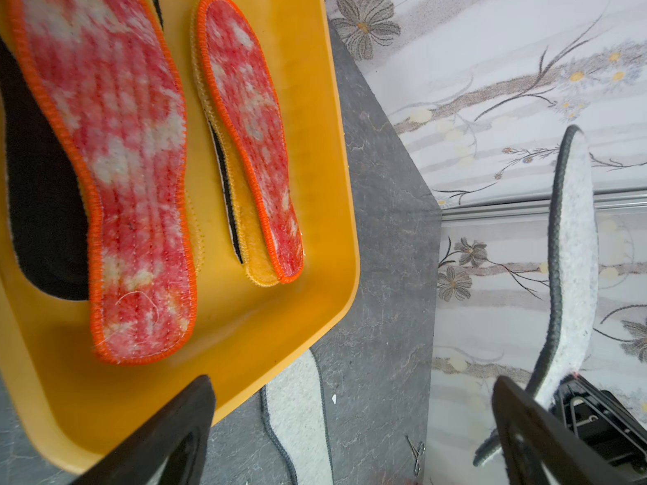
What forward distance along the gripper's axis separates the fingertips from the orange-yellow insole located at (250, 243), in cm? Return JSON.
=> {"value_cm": 15.2}
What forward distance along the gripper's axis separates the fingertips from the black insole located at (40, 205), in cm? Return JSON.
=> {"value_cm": 7.8}
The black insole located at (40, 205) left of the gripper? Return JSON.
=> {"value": true}
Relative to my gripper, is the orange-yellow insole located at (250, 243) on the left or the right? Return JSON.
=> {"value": "left"}
